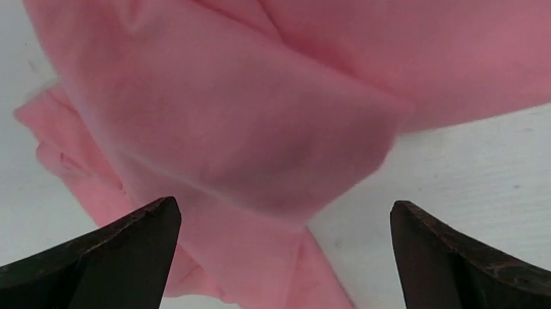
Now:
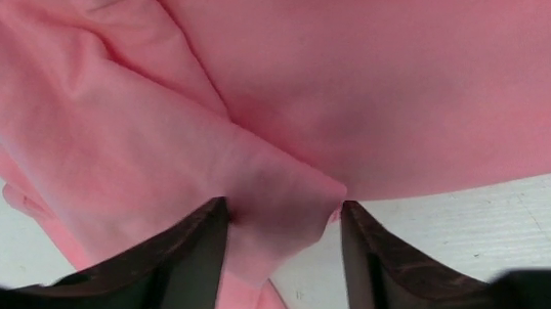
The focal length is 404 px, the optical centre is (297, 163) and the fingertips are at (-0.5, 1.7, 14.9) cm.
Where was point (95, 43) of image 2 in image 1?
out of view
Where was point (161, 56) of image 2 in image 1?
out of view
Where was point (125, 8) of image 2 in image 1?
out of view
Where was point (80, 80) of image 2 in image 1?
[139, 11]
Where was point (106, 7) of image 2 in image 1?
out of view
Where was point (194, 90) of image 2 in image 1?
[251, 20]
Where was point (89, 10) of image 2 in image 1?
out of view
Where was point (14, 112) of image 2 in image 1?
[73, 42]
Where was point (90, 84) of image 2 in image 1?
[150, 14]
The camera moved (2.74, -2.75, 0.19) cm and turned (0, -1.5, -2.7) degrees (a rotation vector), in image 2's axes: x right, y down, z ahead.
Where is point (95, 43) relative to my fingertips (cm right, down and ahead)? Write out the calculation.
Match in image 1: out of view, so can't triangulate
Estimated depth ≈ 14.1 cm
Right of the camera = (x - centre x) × depth / focal length = (95 - 297) × 14.1 / 404 = -7.0 cm
Down from the camera = (y - centre y) × depth / focal length = (43 - 163) × 14.1 / 404 = -4.2 cm
Offset = (right, down, depth) - fingertips = (-7.0, -4.2, 14.1) - (-0.5, 1.7, 14.9) = (-6.5, -5.9, -0.8) cm
Would the fingertips close on that exact spot? no
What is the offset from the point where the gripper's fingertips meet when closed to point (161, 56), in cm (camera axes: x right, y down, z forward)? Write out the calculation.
Match in image 1: out of view, so can't triangulate
Estimated depth ≈ 14.5 cm
Right of the camera = (x - centre x) × depth / focal length = (161 - 297) × 14.5 / 404 = -4.9 cm
Down from the camera = (y - centre y) × depth / focal length = (56 - 163) × 14.5 / 404 = -3.8 cm
Offset = (right, down, depth) - fingertips = (-4.9, -3.8, 14.5) - (-0.5, 1.7, 14.9) = (-4.4, -5.5, -0.4) cm
Would the fingertips close on that exact spot? no
